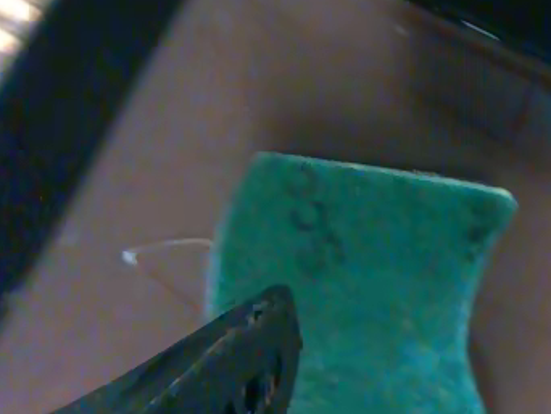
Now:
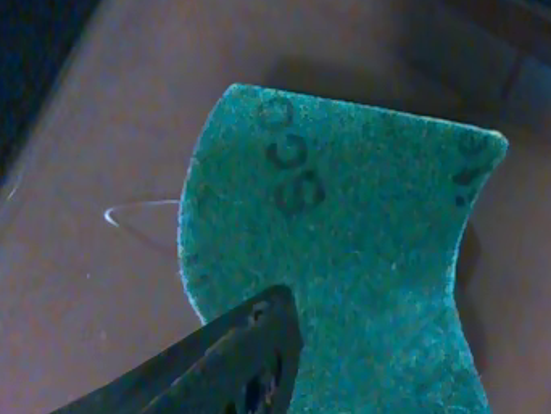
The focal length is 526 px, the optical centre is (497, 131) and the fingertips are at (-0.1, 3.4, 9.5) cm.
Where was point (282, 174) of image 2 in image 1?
[305, 237]
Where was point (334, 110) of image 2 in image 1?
[353, 176]
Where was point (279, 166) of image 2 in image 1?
[302, 230]
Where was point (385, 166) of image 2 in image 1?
[401, 227]
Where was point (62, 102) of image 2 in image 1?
[102, 163]
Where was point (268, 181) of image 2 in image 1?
[291, 243]
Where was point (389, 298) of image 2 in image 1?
[403, 353]
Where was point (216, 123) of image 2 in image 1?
[245, 189]
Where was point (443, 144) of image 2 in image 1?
[455, 204]
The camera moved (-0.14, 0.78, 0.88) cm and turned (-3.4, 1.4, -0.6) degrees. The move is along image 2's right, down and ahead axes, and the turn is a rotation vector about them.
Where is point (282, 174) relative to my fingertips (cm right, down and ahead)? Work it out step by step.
In image 1: (305, 237)
Lens distortion: small
Corrected for the turn = (305, 237) rotated by (3.4, -1.4, 0.6) degrees = (291, 204)
Disparity in y = 204 - 174 = 30 px
Pixels from centre = 204 - 131 = 73 px
Depth = (focal length * move down - pixels from centre * move ahead) / disparity = (526 * 0.78 - 73 * 0.88) / 30 = (410.28 - 64.24) / 30 = 346.04 / 30 = 11.5 cm
Right of the camera = (x - centre x) * depth / focal length = (282 - 497) * 11.5 / 526 = -4.7 cm
Down from the camera = (y - centre y) * depth / focal length = (174 - 131) * 11.5 / 526 = 0.9 cm
Offset = (right, down, depth) - fingertips = (-4.7, 0.9, 11.5) - (-0.1, 3.4, 9.5) = (-4.6, -2.5, 2.0) cm
Between the fingers? no
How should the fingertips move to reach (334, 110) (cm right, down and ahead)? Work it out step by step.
In image 1: (353, 176)
Lens distortion: small
Corrected for the turn = (353, 176) rotated by (3.4, -1.4, 0.6) degrees = (339, 143)
Disparity in y = 143 - 110 = 33 px
Pixels from centre = 143 - 131 = 12 px
Depth = (focal length * move down - pixels from centre * move ahead) / disparity = (526 * 0.78 - 12 * 0.88) / 33 = (410.28 - 10.56) / 33 = 399.72 / 33 = 12.1 cm
Right of the camera = (x - centre x) * depth / focal length = (334 - 497) * 12.1 / 526 = -3.7 cm
Down from the camera = (y - centre y) * depth / focal length = (110 - 131) * 12.1 / 526 = -0.5 cm
Offset = (right, down, depth) - fingertips = (-3.7, -0.5, 12.1) - (-0.1, 3.4, 9.5) = (-3.6, -3.9, 2.6) cm
Between the fingers? no
